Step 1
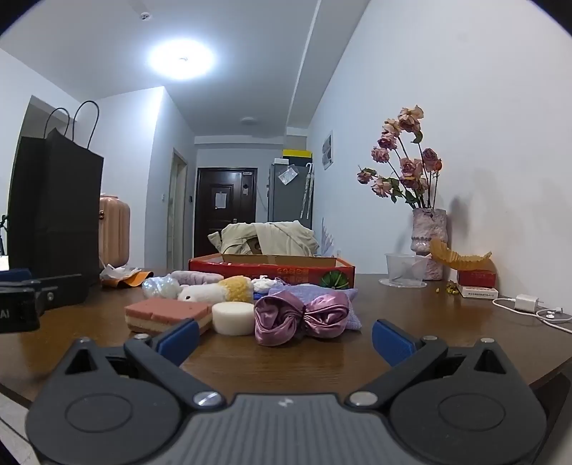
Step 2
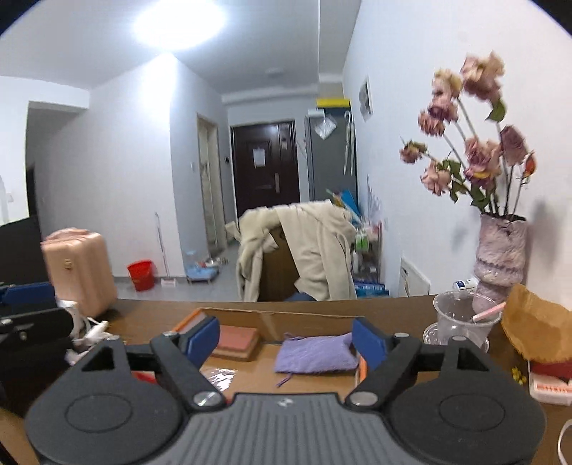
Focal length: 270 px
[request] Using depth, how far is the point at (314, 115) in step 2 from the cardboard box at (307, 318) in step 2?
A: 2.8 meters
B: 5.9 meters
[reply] A
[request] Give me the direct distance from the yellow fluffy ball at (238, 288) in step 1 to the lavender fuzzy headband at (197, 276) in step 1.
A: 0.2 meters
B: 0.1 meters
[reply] B
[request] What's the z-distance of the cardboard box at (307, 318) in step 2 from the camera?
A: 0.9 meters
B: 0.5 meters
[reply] B
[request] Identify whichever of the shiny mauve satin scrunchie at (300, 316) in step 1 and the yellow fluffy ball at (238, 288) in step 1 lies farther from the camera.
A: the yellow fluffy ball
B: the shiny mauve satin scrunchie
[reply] A
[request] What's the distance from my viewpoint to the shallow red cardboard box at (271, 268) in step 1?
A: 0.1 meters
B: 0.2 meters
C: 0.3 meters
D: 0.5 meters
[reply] D
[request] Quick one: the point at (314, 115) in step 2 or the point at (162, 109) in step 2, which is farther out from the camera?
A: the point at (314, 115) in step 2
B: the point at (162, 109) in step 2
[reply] A
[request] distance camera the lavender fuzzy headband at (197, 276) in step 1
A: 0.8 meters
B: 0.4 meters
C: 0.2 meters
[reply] B
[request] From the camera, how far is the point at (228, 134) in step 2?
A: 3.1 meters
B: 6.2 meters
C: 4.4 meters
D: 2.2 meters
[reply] C
